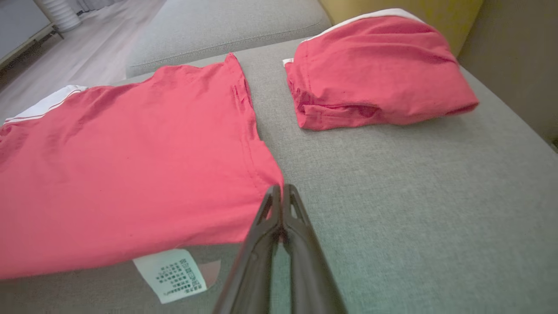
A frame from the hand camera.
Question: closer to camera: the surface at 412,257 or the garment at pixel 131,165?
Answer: The surface at 412,257.

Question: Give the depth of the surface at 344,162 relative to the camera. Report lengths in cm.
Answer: 19.6 cm.

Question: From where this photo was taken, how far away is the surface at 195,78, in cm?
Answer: 29.6 cm.

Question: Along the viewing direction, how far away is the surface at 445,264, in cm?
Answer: 14.5 cm.

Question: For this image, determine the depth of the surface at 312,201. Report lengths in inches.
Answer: 7.1 in.

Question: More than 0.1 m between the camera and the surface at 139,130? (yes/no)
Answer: Yes.

